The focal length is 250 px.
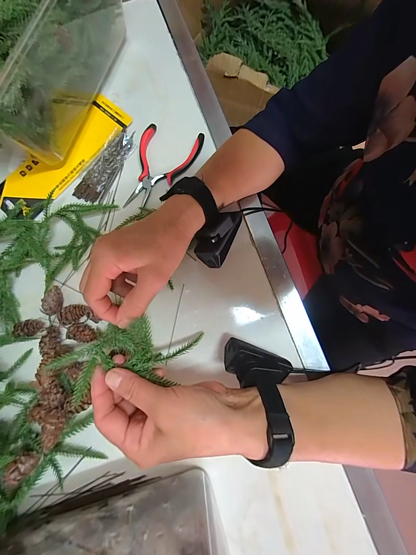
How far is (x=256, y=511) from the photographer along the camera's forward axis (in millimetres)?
314

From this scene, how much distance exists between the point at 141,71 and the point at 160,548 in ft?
1.832

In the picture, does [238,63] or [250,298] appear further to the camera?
[238,63]

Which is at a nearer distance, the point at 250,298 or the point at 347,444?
the point at 347,444

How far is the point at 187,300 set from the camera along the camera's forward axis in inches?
12.74

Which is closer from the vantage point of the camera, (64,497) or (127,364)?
(127,364)

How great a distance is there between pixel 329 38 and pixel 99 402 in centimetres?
127.6

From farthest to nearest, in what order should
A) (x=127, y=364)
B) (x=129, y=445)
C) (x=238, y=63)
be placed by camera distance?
(x=238, y=63) > (x=127, y=364) > (x=129, y=445)

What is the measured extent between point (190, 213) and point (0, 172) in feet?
1.048

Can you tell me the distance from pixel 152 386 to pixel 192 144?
0.999 ft

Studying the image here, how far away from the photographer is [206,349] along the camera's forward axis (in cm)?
32.1

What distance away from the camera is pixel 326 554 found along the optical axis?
316mm

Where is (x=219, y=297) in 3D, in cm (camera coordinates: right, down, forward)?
(1.3, 2.2, 32.6)

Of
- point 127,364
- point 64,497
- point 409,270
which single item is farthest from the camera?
point 64,497

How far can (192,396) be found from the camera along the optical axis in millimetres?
222

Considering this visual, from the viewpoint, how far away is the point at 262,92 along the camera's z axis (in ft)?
2.140

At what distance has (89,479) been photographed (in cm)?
31.2

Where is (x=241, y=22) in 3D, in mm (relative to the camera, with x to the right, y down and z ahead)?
(128, -1002, 838)

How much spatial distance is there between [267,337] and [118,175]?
11.73 inches

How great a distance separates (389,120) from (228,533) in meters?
0.458

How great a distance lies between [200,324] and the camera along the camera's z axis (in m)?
0.323

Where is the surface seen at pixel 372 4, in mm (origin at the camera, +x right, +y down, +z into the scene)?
(538, -897, 708)

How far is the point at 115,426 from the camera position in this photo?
8.82 inches
